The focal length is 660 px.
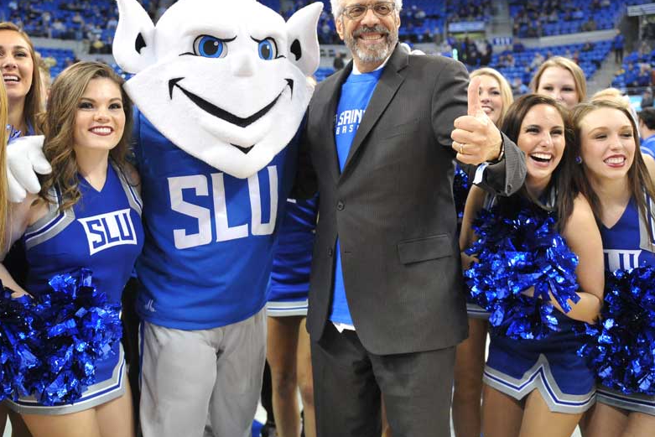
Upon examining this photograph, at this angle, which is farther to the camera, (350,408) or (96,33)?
(96,33)

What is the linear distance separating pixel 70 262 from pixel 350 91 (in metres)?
1.18

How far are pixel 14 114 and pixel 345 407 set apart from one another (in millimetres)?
2048

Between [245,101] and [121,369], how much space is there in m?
1.08

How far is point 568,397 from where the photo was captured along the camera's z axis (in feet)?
8.14

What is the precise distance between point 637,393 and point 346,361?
1.02 m

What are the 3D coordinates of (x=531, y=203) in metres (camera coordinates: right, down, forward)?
(0.75, -0.06, 2.51)

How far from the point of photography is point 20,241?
229 cm

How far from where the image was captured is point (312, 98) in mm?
2591

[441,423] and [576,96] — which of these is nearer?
[441,423]

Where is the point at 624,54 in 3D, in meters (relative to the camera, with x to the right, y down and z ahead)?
(8.44, -4.72, 19.45)

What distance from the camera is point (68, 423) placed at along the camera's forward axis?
2.16 m

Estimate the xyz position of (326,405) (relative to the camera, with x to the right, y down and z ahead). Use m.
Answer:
(-0.01, 0.69, 2.50)

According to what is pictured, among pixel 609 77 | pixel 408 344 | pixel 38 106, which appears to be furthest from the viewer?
pixel 609 77

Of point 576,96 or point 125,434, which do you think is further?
point 576,96

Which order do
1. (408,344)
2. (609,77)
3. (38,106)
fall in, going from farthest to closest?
(609,77)
(38,106)
(408,344)

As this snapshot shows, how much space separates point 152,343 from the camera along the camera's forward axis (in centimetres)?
251

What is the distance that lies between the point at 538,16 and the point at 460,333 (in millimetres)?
21018

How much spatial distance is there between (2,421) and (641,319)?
8.21 ft

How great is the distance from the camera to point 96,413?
231 centimetres

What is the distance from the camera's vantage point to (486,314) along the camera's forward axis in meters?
2.96

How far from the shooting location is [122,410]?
238 centimetres

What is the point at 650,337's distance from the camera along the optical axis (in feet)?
7.70
